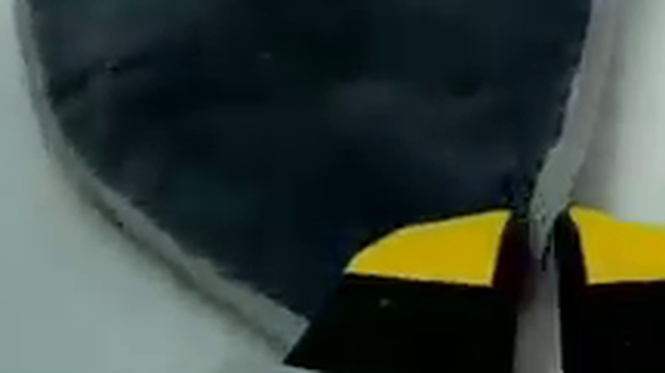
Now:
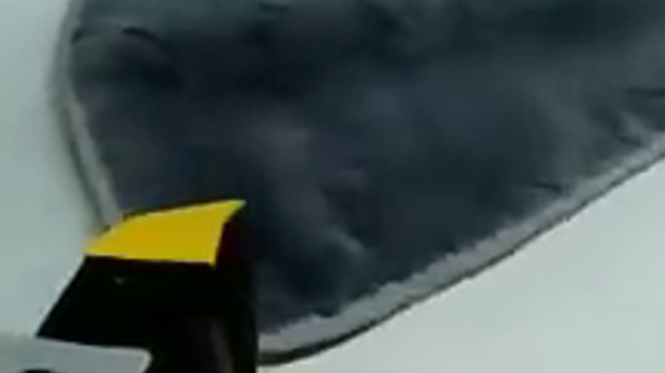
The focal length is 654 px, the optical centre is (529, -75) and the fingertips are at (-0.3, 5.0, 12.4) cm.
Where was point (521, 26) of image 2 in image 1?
out of view
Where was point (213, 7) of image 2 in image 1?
out of view
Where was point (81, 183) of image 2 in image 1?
[148, 254]
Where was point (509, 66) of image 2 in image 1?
out of view
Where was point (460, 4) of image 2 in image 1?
out of view
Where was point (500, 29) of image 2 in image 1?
out of view
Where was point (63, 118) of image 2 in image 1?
[91, 193]
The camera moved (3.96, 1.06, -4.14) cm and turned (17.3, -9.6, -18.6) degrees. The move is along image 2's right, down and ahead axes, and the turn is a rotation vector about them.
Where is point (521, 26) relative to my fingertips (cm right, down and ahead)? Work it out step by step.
Same point in image 1: out of view, so can't triangulate
Depth ≈ 29.5 cm
Right of the camera = (x − centre x) × depth / focal length = (521 − 529) × 29.5 / 654 = -0.4 cm
Down from the camera = (y − centre y) × depth / focal length = (26 − (-75)) × 29.5 / 654 = 4.6 cm
From the fingertips = (right, down, depth) − fingertips = (-0.4, 4.6, 29.5) − (-0.3, 5.0, 12.4) = (-0.1, -0.4, 17.1) cm
Between the fingers? no
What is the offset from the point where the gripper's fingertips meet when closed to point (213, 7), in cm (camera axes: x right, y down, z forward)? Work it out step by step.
Same point in image 1: out of view, so can't triangulate
Depth ≈ 26.0 cm
Right of the camera ≈ -13.8 cm
Down from the camera ≈ 3.6 cm
From the fingertips = (right, down, depth) − fingertips = (-13.8, 3.6, 26.0) − (-0.3, 5.0, 12.4) = (-13.5, -1.4, 13.6) cm
Between the fingers? no
